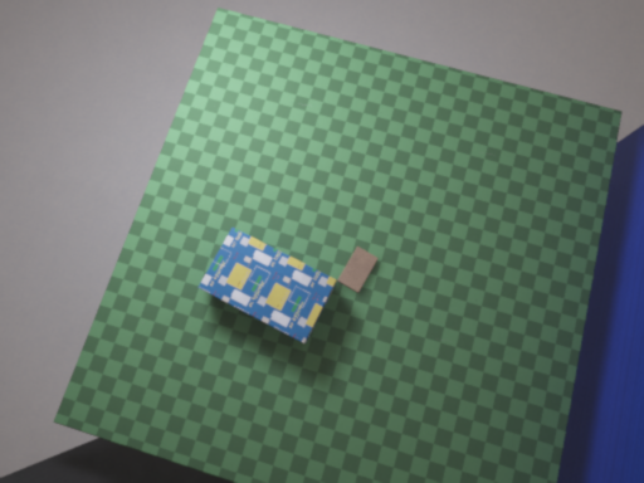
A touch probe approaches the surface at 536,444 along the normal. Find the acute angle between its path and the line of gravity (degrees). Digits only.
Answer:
0
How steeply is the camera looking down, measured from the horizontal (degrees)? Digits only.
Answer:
78
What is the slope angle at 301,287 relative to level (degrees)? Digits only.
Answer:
0
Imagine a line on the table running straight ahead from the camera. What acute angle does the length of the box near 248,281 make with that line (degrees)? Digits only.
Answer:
60
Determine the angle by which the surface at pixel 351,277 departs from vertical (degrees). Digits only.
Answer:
89
